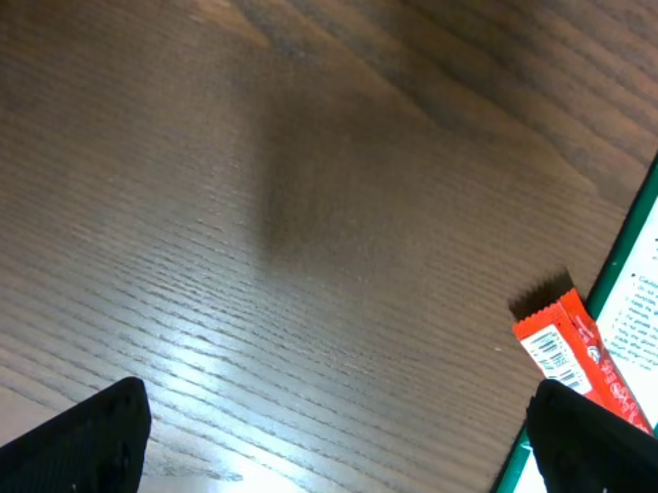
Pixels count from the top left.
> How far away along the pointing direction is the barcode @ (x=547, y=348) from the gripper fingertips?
About 8.3 cm along the axis.
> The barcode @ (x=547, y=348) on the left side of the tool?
no
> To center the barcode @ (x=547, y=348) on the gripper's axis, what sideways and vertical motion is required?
The gripper should go 9.2 cm right and 5.2 cm down.
